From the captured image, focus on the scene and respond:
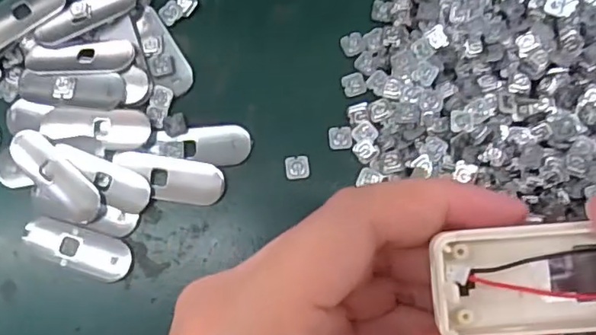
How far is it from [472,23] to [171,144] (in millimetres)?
148

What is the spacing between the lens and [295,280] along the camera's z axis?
0.392ft

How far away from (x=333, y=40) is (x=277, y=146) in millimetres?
57

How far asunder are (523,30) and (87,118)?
202 mm

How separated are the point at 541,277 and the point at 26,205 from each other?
0.718ft

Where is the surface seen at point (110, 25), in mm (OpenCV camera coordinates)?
(-89, -68, 267)

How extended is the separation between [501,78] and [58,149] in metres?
0.203

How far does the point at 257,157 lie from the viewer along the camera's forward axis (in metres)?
0.255

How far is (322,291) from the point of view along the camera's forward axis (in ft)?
0.388

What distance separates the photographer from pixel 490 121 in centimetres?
24.9

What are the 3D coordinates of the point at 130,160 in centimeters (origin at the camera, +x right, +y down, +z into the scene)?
(-7.5, -0.3, 25.2)

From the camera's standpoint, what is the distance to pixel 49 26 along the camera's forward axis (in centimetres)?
26.4

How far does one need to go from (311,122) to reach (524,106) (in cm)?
9.6

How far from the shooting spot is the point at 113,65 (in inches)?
10.20

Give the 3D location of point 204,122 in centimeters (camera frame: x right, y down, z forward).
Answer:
(-4.3, -2.1, 26.0)

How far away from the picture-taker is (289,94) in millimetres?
261

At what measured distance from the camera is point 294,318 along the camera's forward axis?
116 mm

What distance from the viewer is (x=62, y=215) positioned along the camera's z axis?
0.252 metres
